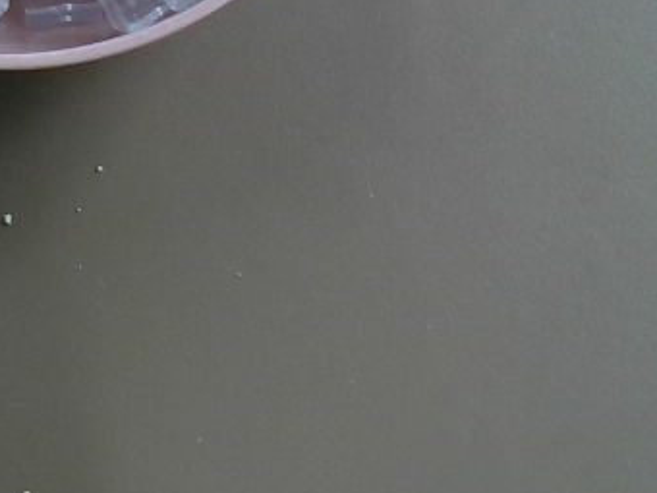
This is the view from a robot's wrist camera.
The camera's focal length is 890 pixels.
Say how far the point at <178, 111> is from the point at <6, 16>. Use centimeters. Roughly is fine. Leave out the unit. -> 7
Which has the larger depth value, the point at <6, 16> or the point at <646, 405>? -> point at <646, 405>
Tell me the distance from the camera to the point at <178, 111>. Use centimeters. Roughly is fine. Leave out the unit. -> 31
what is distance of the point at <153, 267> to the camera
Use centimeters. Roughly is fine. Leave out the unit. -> 31
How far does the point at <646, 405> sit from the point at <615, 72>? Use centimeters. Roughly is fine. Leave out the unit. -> 12
